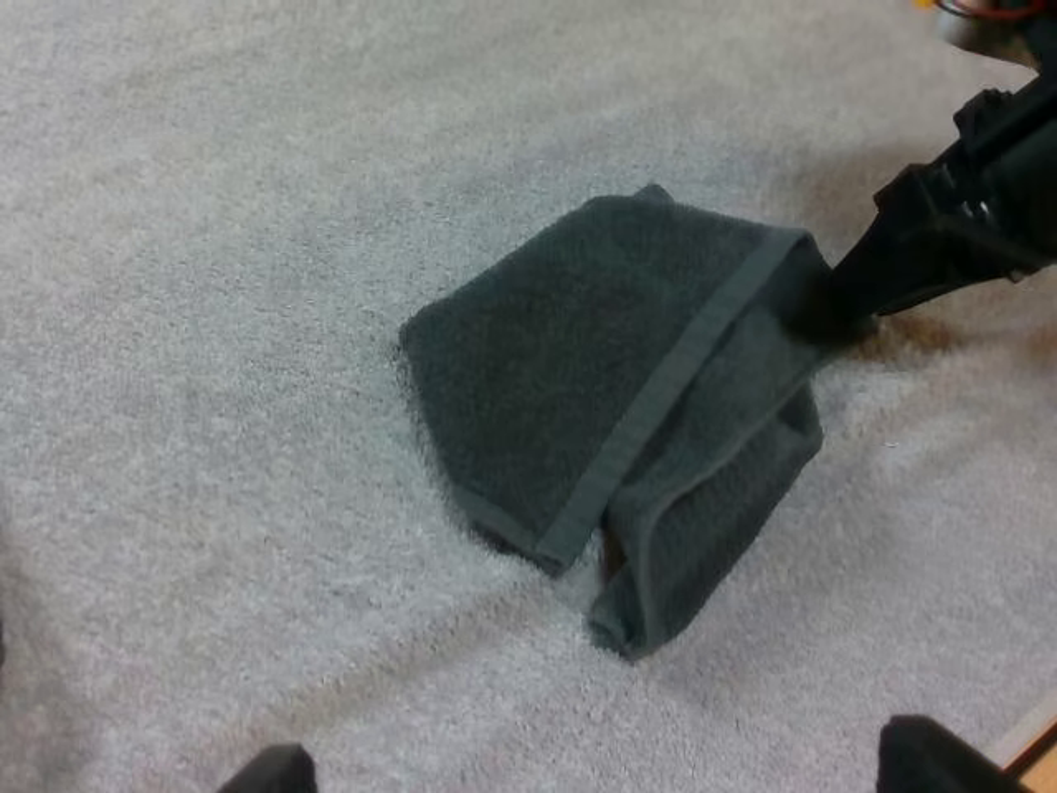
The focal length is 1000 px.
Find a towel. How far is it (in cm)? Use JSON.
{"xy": [615, 379], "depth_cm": 40.0}
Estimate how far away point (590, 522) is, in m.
0.37
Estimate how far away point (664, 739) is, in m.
0.35
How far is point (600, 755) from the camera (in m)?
0.34
